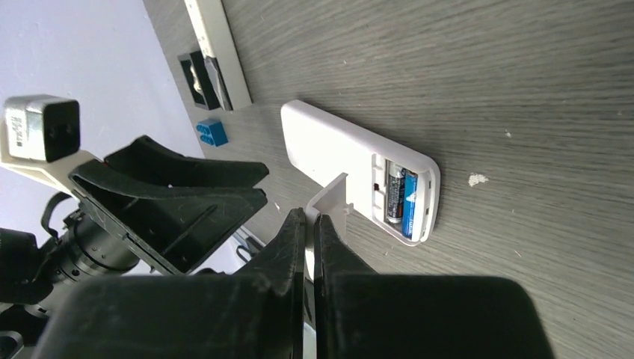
distance from camera to pixel (165, 264) = 224mm
pixel (550, 265) camera depth = 134mm
pixel (289, 66) observed depth = 241mm
pixel (214, 227) camera range = 235mm
viewer distance to pixel (4, 125) = 210mm
